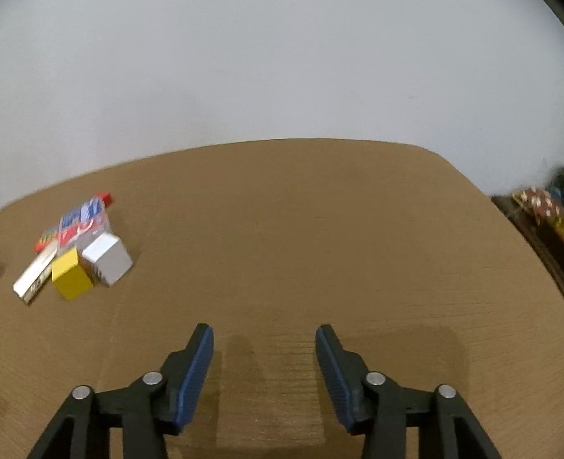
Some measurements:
1. What depth would a depth sensor at the camera report for the desk seen at x=309, y=244? Reply in plain English.
Looks like 0.265 metres.
2. What depth would a depth sensor at the camera report for pixel x=102, y=134? Reply in plain English.
Looks like 0.432 metres.
3. What depth would a depth sensor at the camera report for pixel x=353, y=448? Reply in plain English.
Looks like 0.109 metres.
4. What depth would a depth sensor at the camera report for pixel x=259, y=176? Reply in plain English.
Looks like 0.388 metres.
5. What depth would a depth sensor at the camera report for pixel x=189, y=161? Reply in plain English.
Looks like 0.447 metres.
